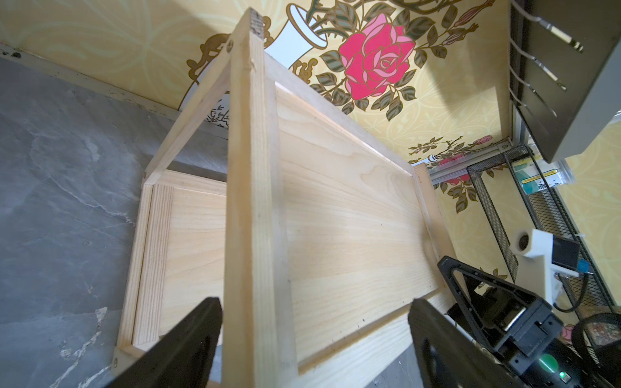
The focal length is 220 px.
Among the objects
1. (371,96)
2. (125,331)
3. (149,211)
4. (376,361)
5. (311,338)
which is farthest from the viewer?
(371,96)

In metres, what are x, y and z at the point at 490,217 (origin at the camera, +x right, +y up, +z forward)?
(0.535, -0.083, 0.649)

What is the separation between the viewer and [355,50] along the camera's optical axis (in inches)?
11.53

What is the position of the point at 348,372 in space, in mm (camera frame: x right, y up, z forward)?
(19, -87, 109)

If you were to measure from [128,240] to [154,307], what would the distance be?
71 millimetres

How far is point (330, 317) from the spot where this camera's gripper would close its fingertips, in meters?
0.03

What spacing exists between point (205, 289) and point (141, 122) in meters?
0.21

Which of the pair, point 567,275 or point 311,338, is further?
point 567,275

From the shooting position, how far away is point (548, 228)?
529 millimetres

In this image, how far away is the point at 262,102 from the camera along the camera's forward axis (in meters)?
0.11

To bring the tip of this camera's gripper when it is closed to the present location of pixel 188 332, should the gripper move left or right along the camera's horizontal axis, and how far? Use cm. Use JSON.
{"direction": "left", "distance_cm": 4.4}

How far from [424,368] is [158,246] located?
25.5 centimetres

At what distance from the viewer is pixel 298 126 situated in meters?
0.15

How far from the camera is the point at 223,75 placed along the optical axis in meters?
0.13

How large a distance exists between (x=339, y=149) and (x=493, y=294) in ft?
0.78

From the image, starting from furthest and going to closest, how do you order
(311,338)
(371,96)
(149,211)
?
(371,96) > (149,211) > (311,338)

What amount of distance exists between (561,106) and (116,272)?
0.48 m

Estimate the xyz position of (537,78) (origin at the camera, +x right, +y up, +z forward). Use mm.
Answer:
(268, 123, 257)

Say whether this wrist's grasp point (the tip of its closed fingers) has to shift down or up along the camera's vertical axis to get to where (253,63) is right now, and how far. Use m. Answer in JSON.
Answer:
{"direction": "up", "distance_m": 0.111}

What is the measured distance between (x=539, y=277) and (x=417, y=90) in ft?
0.98

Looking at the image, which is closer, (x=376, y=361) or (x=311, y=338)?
(x=311, y=338)

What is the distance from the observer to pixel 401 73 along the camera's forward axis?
342 millimetres

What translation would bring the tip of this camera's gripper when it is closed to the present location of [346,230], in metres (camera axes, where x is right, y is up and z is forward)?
(0.026, 0.021, 0.067)

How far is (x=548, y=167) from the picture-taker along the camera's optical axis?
0.50 meters

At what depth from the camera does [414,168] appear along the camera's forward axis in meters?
0.34

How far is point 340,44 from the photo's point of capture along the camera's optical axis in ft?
0.92

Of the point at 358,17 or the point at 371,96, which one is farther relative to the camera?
the point at 371,96
